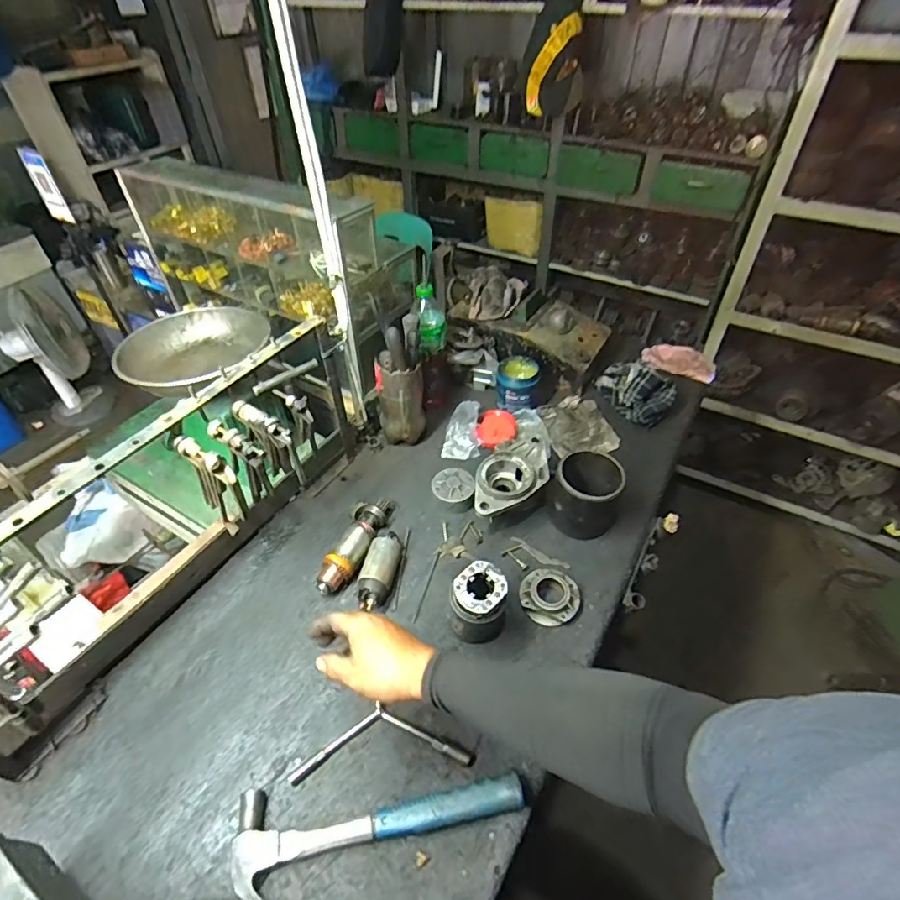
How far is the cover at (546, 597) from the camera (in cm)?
78.9
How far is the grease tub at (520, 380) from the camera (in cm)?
106.8
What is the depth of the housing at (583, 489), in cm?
87.0
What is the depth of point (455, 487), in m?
0.90
